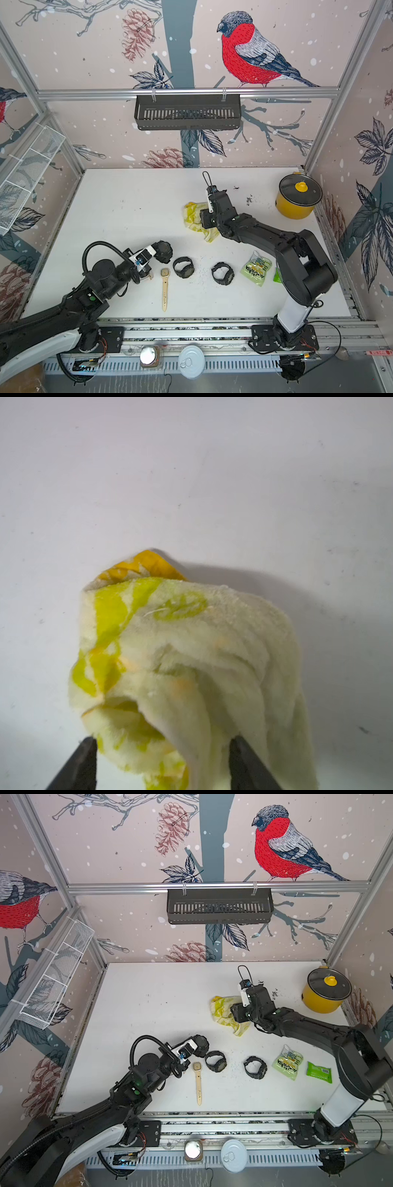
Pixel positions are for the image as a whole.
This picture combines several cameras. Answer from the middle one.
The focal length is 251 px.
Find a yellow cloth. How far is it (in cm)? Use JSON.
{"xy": [194, 648], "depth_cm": 13.5}
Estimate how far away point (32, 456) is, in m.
0.320
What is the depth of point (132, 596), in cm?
17.7
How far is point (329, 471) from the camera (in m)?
0.239
